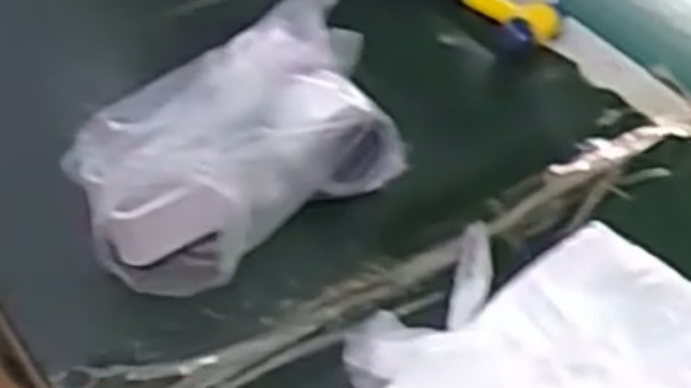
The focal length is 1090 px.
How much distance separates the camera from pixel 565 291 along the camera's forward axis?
537mm

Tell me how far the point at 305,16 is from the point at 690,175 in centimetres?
24.6

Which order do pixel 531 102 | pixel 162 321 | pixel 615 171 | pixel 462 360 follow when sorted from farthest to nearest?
pixel 531 102
pixel 615 171
pixel 162 321
pixel 462 360

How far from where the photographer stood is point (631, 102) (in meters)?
0.713

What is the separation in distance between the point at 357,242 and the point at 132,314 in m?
0.130

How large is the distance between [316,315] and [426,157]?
0.480 feet

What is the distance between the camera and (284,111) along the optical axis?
620 mm

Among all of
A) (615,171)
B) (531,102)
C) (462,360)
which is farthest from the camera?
(531,102)

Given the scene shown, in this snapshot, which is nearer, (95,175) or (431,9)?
(95,175)

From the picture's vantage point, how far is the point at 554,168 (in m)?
0.657

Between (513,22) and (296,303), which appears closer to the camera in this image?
(296,303)

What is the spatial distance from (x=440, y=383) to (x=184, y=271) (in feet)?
0.605

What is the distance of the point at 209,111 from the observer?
2.028ft

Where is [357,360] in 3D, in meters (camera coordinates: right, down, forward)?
(0.006, 0.081, 0.530)

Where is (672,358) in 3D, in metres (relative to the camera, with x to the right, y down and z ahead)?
(0.154, 0.078, 0.502)

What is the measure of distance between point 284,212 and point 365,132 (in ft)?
0.219

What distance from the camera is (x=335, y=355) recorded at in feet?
1.857

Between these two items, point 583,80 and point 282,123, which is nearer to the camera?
point 282,123

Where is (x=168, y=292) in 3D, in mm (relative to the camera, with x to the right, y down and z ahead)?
(-95, 54, 595)

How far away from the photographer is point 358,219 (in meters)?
0.643

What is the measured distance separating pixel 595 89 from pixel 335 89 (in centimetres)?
19.4

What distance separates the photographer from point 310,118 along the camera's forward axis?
612 mm

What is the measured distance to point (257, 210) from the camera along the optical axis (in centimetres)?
60.4
